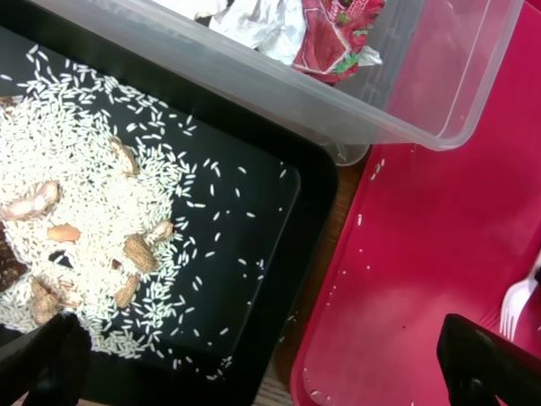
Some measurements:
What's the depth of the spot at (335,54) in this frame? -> 18.7 cm from the camera.
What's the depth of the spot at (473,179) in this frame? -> 31.5 cm from the camera.
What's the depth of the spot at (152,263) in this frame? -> 23.7 cm from the camera.
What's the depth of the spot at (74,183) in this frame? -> 22.2 cm from the camera.
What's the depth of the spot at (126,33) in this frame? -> 17.3 cm from the camera.
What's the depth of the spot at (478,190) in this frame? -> 31.7 cm from the camera.
